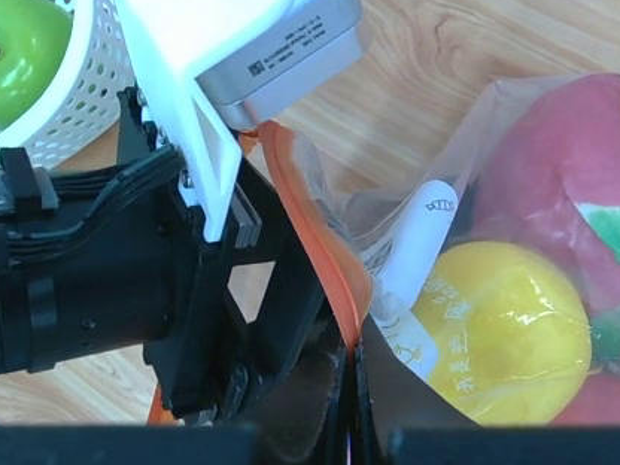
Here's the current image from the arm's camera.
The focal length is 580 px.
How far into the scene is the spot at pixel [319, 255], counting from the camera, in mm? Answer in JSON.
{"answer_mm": 134}
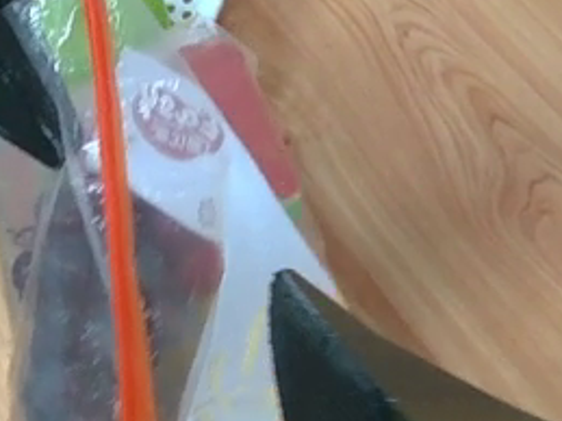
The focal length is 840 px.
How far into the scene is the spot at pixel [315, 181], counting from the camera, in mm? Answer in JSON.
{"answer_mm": 466}
